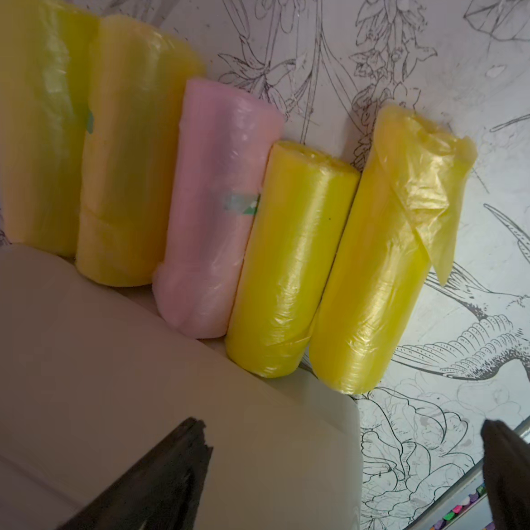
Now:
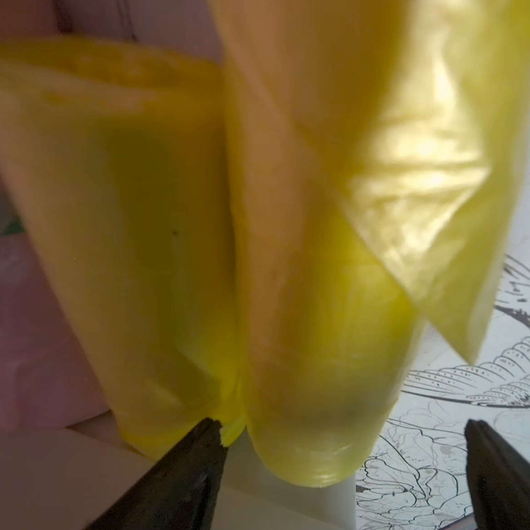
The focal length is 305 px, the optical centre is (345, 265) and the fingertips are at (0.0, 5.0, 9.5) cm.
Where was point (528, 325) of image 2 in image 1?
[475, 315]
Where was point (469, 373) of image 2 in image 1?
[442, 349]
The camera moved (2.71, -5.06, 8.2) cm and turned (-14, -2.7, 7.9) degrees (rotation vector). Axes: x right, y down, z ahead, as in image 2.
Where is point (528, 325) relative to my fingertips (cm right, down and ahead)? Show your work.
Match in image 1: (475, 315)
Lens distortion: small
With the camera's turn undone = (475, 315) rotated by (14, 2.7, -7.9) degrees = (493, 221)
Parallax in y = 221 - 325 = -104 px
Pixels from centre = 221 - 265 = -44 px
Depth = (focal length * move down - pixels from centre * move ahead) / parallax = (305 * (-5.06) - (-44) * 8.2) / (-104) = (-1543.3 - (-360.8)) / (-104) = -1182.5 / (-104) = 11.4 cm
Right of the camera = (x - centre x) * depth / focal length = (528 - 345) * 11.4 / 305 = 6.8 cm
Down from the camera = (y - centre y) * depth / focal length = (325 - 265) * 11.4 / 305 = 2.2 cm
Offset = (right, down, depth) - fingertips = (6.8, 2.2, 11.4) - (0.0, 5.0, 9.5) = (6.8, -2.8, 1.9) cm
Would closing now pinch that exact spot? no
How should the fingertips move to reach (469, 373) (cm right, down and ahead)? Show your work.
Match in image 1: (442, 349)
Lens distortion: small
With the camera's turn undone = (442, 349) rotated by (14, 2.7, -7.9) degrees = (460, 259)
Parallax in y = 259 - 373 = -114 px
Pixels from centre = 259 - 265 = -6 px
Depth = (focal length * move down - pixels from centre * move ahead) / parallax = (305 * (-5.06) - (-6) * 8.2) / (-114) = (-1543.3 - (-49.2)) / (-114) = -1494.1 / (-114) = 13.1 cm
Right of the camera ≈ 5.3 cm
Down from the camera ≈ 4.3 cm
Offset = (right, down, depth) - fingertips = (5.3, 4.3, 13.1) - (0.0, 5.0, 9.5) = (5.3, -0.7, 3.6) cm
Would closing now pinch that exact spot? no
